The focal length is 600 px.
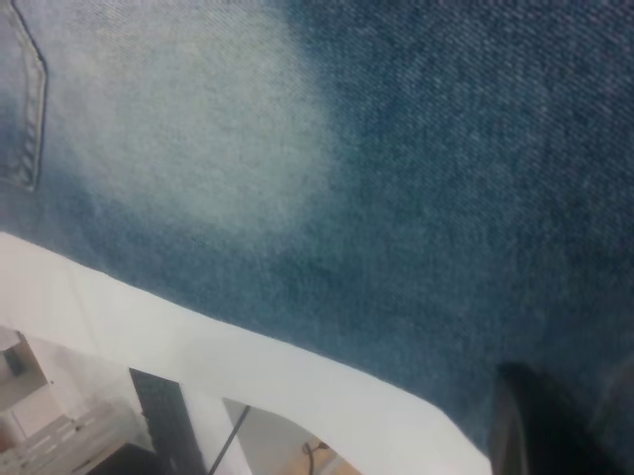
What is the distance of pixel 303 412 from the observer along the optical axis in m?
0.247

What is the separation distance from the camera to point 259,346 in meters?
0.250

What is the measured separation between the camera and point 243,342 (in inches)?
10.07

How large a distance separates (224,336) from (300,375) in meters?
0.045

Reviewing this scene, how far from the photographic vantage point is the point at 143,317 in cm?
30.8

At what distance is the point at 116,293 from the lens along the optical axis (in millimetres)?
317

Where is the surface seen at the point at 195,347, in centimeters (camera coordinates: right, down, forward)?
(-5.5, 5.0, 28.4)

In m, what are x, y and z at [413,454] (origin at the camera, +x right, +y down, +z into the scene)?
(0.036, 0.074, 0.211)

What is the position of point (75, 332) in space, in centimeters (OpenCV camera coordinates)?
(-14.6, 5.5, 37.6)

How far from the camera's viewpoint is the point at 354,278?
0.180 m

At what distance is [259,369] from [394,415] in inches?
2.70

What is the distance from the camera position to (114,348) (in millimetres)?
346

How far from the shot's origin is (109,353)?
354 mm

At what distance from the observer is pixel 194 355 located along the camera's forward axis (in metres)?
0.288

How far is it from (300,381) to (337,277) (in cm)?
7.3
